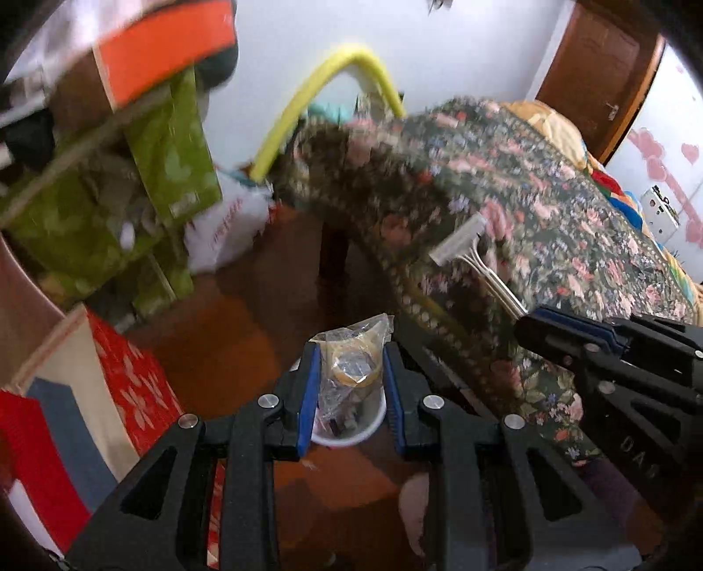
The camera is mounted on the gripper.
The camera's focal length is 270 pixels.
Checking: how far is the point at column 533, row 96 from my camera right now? roughly 69.9 inches
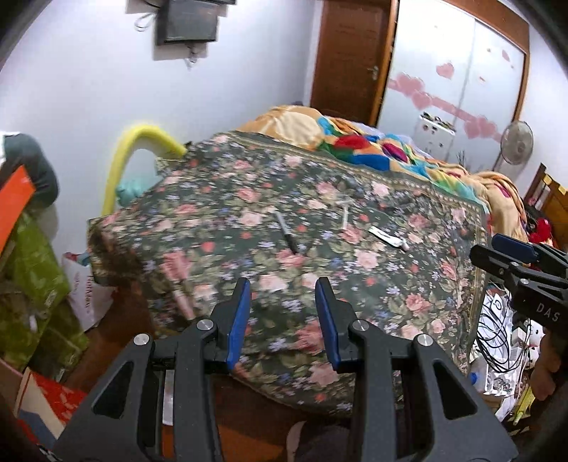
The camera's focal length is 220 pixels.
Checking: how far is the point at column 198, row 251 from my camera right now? roughly 14.9 inches
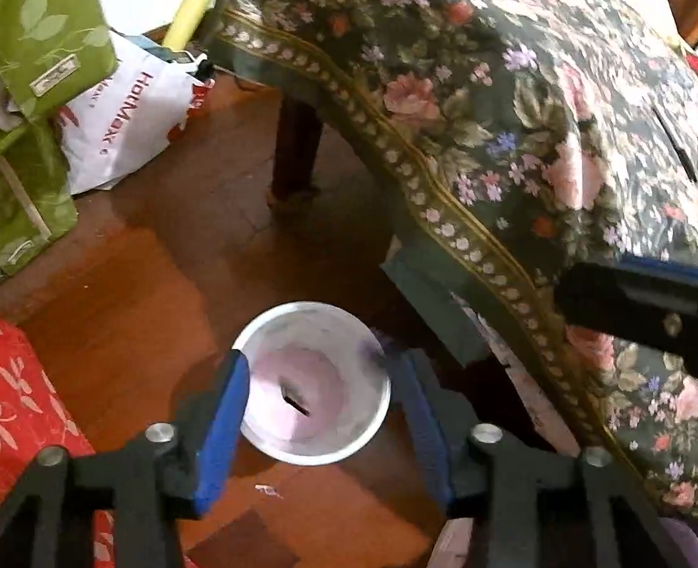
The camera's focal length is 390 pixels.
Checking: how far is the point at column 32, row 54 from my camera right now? roughly 9.0 inches
